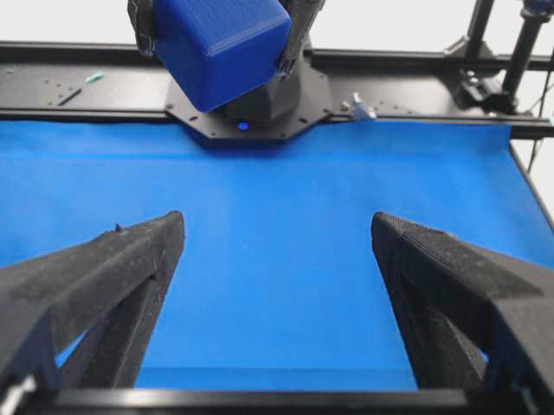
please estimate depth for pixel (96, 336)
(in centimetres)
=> Roughly 13.2 centimetres.
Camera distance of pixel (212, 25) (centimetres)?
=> It's about 33.0 centimetres away.
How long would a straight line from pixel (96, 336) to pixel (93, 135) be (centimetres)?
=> approx 53.3 centimetres
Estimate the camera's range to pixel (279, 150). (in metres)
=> It's about 0.626 metres away.
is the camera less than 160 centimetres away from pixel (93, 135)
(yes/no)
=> yes
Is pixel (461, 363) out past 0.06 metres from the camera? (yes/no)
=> yes
